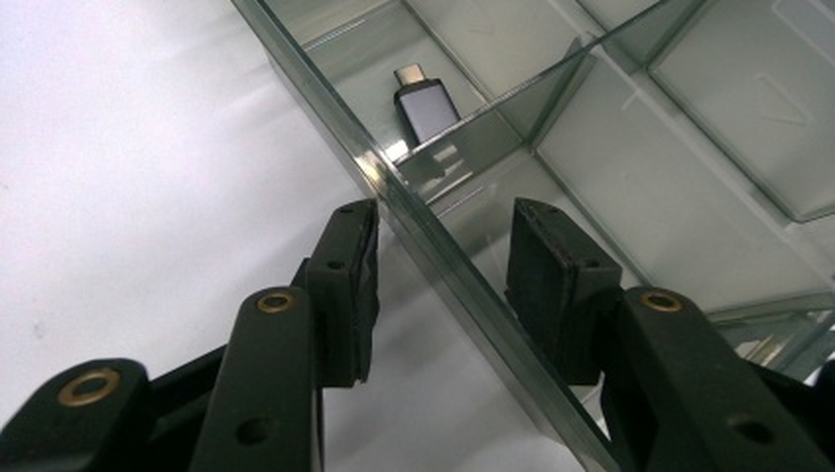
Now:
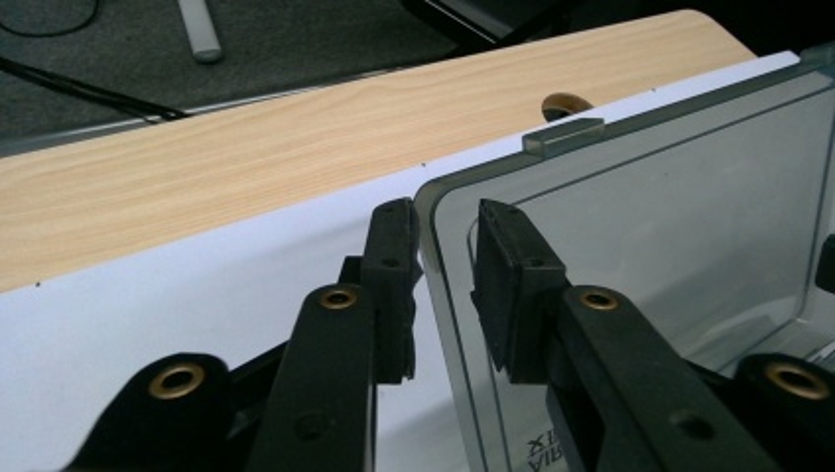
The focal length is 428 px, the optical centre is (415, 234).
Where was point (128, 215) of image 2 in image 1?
out of view
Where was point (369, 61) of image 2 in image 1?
out of view
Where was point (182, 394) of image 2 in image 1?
on the gripper
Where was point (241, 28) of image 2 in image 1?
out of view
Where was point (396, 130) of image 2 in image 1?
out of view
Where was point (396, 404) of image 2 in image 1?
out of view
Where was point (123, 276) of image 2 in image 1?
out of view
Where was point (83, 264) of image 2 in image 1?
out of view
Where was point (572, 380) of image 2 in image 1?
on the gripper
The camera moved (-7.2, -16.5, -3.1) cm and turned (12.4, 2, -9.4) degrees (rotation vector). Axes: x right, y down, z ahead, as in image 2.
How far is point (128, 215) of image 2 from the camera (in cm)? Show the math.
Same point in image 1: out of view, so can't triangulate
Depth by eye ≈ 23.5 cm
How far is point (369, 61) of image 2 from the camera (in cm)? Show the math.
Same point in image 1: out of view, so can't triangulate
Depth by eye ≈ 125.3 cm
